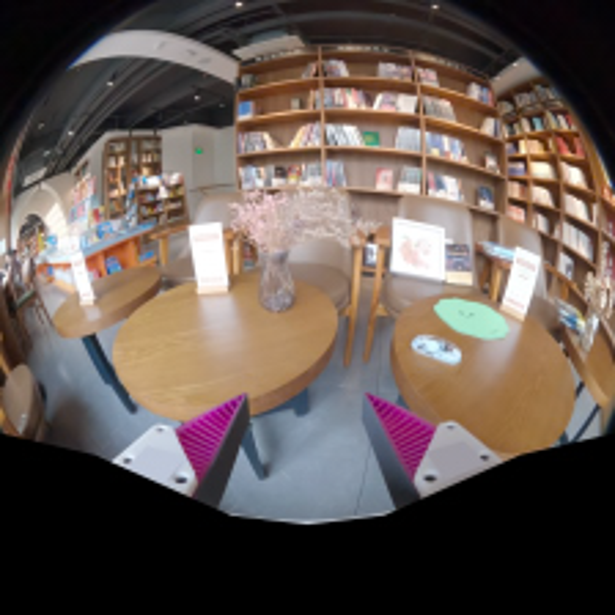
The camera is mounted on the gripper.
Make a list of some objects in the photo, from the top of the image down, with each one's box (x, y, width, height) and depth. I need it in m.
book: [236, 102, 19, 19], 1.640 m
book: [362, 132, 17, 14], 1.764 m
book: [376, 167, 17, 22], 1.936 m
pink dried flower bouquet: [231, 187, 148, 66], 0.488 m
book: [478, 187, 16, 24], 1.607 m
brown chair: [159, 192, 83, 96], 1.463 m
brown chair: [362, 198, 116, 164], 0.922 m
white framed picture: [390, 217, 55, 63], 1.100 m
white table sign: [189, 222, 39, 72], 0.665 m
brown chair: [288, 239, 74, 126], 1.261 m
book: [445, 244, 27, 42], 1.049 m
glass vase: [258, 250, 36, 63], 0.588 m
green paper mat: [434, 299, 74, 41], 0.568 m

